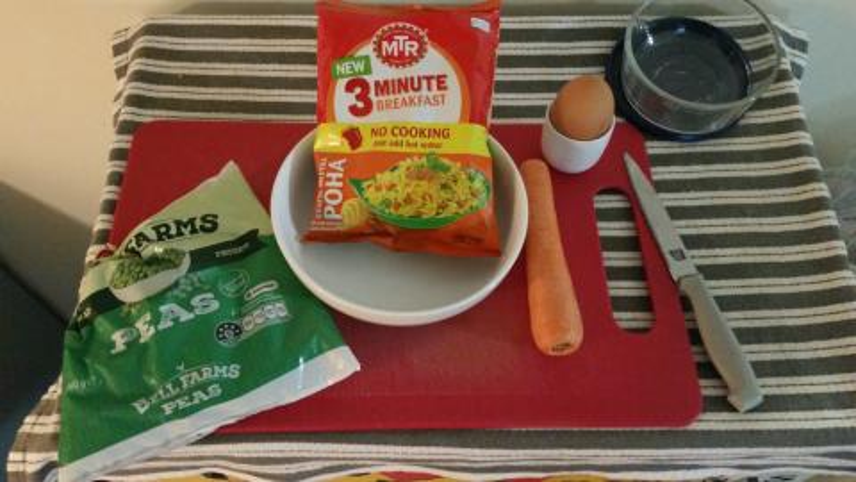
The real width of the white ceramic bowl is roughly sixteen centimetres.
The real width of the brown egg is roughly four centimetres.
The real width of the orange carrot is roughly three centimetres.
The actual length of the kitchen knife is close to nineteen centimetres.
Looking through the camera, the orange carrot is about seventy centimetres away.
From the viewpoint of this photo, the kitchen knife is seventy-one centimetres away.
